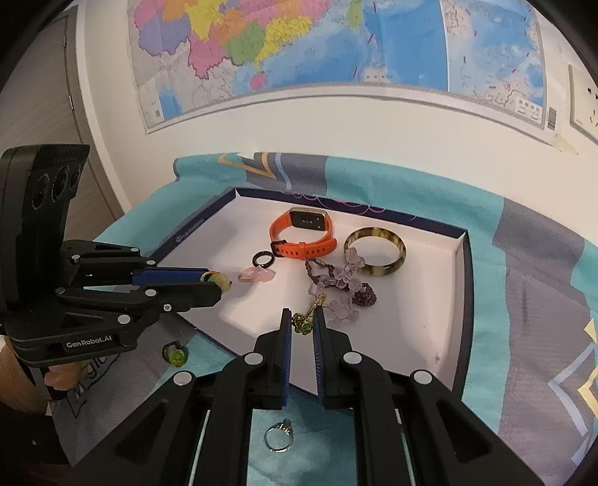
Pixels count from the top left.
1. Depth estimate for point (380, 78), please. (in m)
0.202
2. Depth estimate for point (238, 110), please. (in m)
0.338
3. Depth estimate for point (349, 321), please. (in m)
0.168
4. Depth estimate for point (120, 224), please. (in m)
0.362
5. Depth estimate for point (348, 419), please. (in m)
0.116
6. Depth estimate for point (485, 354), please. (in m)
0.122
